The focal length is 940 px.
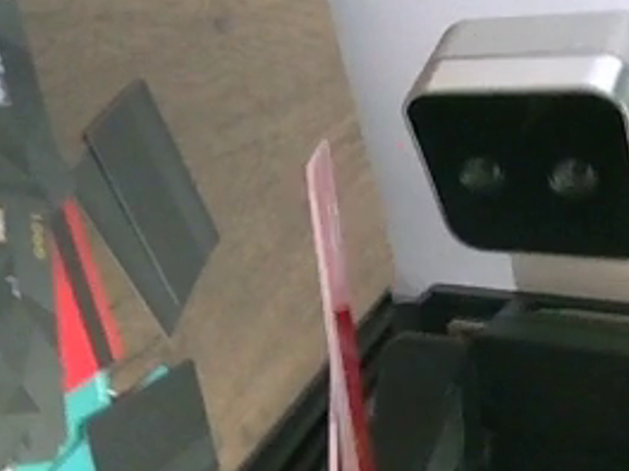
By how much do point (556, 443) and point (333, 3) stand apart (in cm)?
53.6

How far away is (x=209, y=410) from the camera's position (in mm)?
416

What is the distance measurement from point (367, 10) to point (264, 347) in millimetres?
305

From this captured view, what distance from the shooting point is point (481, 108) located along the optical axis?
0.541 ft

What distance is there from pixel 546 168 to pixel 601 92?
0.065ft

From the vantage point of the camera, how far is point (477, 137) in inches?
6.71

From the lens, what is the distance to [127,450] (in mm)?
355

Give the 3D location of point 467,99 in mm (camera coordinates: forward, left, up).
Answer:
(165, -27, 24)

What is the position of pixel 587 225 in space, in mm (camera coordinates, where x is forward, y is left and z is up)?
(173, -51, 2)

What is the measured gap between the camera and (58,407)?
1.055 ft

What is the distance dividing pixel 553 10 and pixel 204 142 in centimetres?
29.9

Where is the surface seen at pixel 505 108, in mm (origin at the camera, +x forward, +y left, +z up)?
(162, -33, 22)

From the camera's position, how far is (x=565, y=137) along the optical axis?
6.34 inches

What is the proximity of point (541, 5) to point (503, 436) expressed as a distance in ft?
1.62

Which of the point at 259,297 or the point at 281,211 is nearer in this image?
the point at 259,297

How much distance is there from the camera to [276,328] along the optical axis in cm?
48.7

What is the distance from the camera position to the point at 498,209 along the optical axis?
180mm

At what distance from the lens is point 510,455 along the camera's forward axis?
0.20 meters

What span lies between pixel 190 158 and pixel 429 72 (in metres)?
0.28
